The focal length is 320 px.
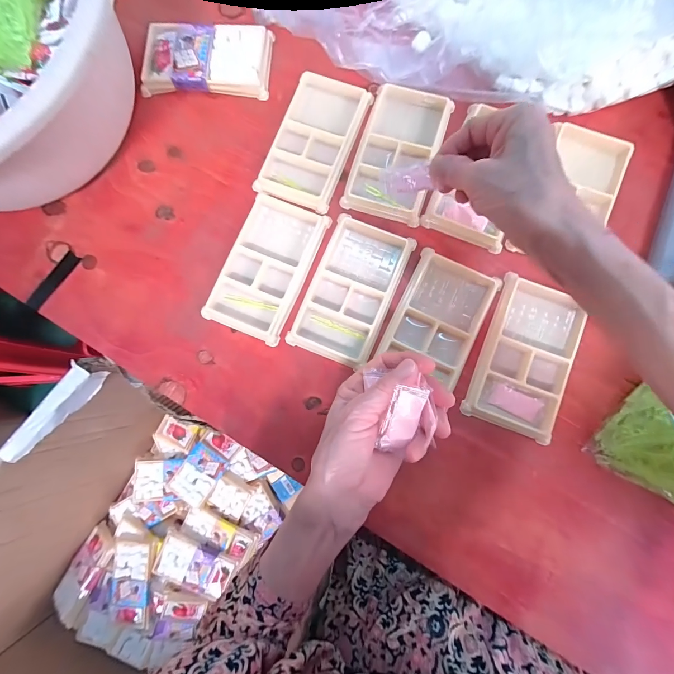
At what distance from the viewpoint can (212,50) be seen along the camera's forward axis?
0.34 m

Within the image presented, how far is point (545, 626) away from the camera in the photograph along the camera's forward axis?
0.27 m

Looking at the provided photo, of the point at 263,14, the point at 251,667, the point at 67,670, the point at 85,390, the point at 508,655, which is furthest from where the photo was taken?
the point at 67,670

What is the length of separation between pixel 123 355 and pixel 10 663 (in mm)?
611

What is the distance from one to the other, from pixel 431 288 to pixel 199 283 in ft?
0.75

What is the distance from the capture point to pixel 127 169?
0.34 m

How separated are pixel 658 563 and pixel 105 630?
2.628 ft

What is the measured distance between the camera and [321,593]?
336 mm

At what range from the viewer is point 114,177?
0.35 metres

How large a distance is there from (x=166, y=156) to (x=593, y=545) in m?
0.55

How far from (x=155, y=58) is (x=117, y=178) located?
0.446ft

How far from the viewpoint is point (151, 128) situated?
35.1 centimetres

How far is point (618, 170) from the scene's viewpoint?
311 mm

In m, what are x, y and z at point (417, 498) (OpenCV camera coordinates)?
(0.071, 0.144, 0.289)

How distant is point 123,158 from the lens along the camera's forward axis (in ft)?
1.14

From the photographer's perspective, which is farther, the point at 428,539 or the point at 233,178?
the point at 233,178

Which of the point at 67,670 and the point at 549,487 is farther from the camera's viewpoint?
the point at 67,670

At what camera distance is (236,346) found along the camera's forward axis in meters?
0.31

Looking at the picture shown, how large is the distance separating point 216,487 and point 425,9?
0.73m

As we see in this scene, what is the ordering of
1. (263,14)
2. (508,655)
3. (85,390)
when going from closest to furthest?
(508,655), (263,14), (85,390)

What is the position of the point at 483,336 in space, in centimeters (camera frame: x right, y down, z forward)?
(13.6, 0.0, 30.3)

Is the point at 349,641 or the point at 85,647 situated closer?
the point at 349,641

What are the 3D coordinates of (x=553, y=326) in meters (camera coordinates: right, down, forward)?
(0.203, -0.010, 0.305)
